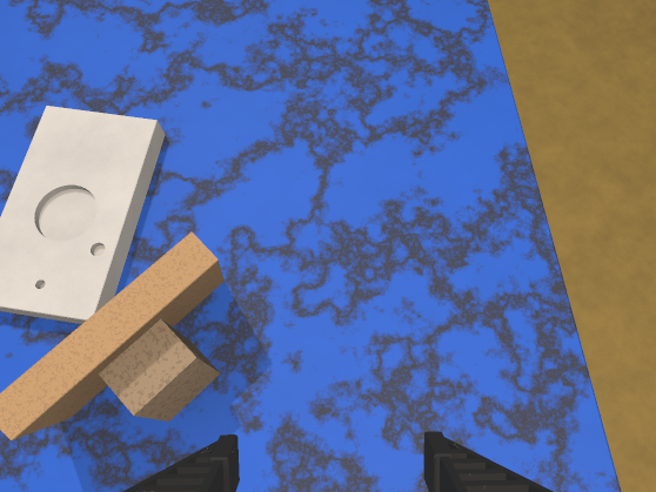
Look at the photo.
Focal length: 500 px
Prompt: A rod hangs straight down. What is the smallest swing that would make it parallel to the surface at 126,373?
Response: About 90°

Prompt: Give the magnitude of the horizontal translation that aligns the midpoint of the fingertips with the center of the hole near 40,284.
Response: About 9 inches

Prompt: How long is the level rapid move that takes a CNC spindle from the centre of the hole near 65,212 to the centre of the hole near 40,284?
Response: About 2 inches

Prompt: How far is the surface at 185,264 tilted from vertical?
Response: About 75°

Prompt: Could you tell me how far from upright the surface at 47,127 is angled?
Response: About 90°

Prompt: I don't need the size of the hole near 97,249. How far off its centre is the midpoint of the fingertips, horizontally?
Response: About 8 inches

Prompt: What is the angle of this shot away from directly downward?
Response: About 23°

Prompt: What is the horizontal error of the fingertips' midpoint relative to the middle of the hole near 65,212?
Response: About 10 inches

